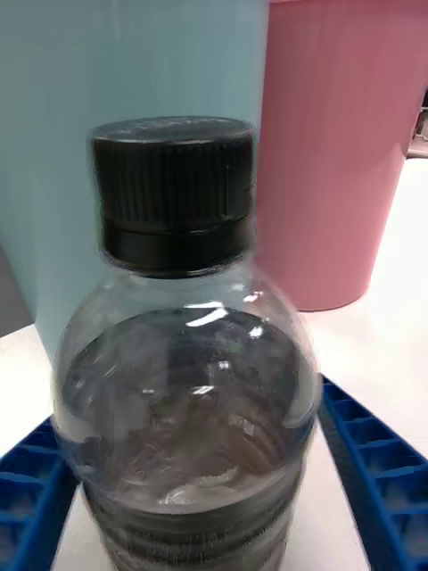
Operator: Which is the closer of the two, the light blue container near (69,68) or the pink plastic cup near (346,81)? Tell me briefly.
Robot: The light blue container, by the look of it.
